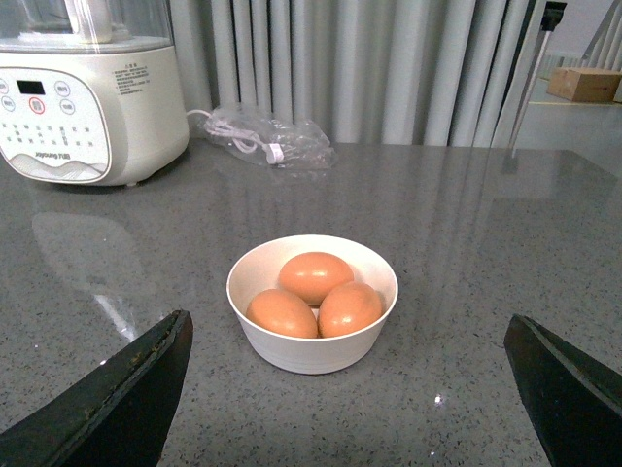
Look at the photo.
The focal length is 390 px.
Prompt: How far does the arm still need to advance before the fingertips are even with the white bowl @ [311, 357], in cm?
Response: 9.4

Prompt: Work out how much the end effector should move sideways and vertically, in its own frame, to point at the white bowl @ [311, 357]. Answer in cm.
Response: left 0.8, down 11.4

